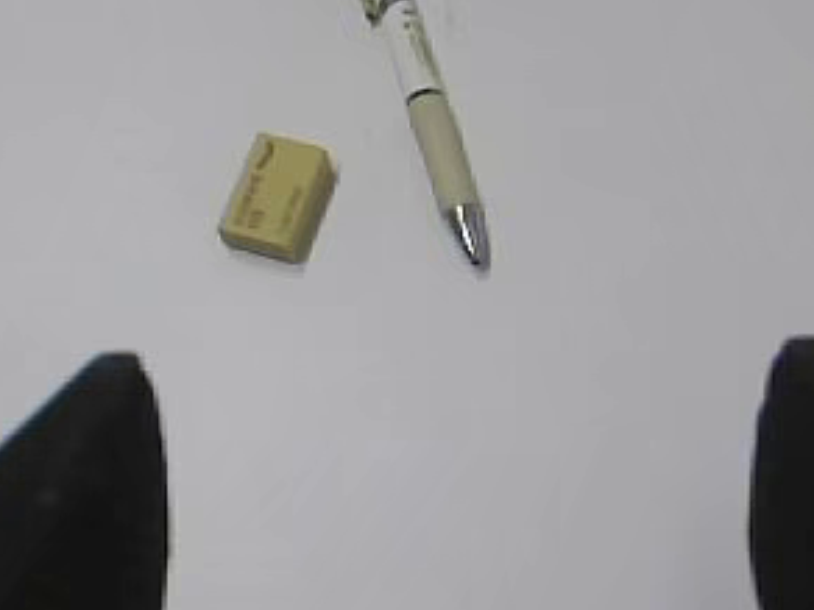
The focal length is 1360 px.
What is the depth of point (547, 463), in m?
0.343
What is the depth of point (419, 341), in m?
0.361
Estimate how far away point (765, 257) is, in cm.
37.0
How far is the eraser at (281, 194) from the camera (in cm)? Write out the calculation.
Physical size ≈ 3.2 cm
Endpoints: (260, 250), (300, 144)
Size in pixels = sqrt((300 - 260)^2 + (250 - 144)^2) = 113 px
Distance from the camera = focal length * physical size / size in pixels = 1360 * 3.2 / 113 = 38.5 cm
